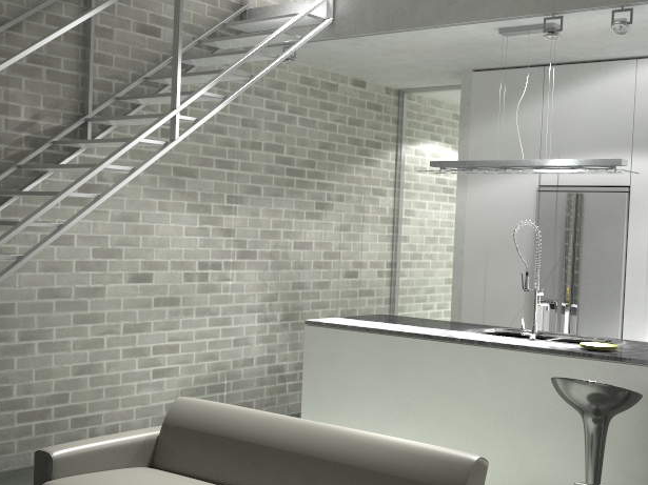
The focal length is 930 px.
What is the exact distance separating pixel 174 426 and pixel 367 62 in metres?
4.02

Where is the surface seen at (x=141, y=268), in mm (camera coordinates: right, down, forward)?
(-1291, 189, 6730)

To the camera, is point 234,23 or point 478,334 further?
point 234,23

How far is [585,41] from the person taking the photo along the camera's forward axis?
255 inches

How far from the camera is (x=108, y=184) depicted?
21.3ft

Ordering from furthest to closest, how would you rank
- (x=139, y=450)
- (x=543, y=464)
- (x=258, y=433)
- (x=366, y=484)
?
1. (x=543, y=464)
2. (x=139, y=450)
3. (x=258, y=433)
4. (x=366, y=484)

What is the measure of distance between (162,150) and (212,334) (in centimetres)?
206

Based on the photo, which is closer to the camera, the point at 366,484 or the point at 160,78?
the point at 366,484

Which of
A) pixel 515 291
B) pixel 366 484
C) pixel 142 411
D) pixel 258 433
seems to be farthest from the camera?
pixel 515 291

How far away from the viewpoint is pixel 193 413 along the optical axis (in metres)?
4.69

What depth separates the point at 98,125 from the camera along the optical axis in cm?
641

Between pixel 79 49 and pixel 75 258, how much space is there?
1370 mm

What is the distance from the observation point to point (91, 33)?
6253 millimetres

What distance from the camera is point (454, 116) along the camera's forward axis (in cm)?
866

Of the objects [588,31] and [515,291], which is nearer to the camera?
[588,31]

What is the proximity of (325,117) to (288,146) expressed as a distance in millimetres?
554

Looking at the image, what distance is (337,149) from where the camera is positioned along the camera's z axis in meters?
8.38

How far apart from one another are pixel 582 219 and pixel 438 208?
6.20ft

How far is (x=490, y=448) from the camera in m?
5.48

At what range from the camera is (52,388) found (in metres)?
6.20

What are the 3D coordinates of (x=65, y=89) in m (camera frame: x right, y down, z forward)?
(-1.67, -0.99, 6.20)

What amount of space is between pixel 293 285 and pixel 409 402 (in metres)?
2.36

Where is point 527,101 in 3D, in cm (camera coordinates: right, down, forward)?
(164, -114, 747)
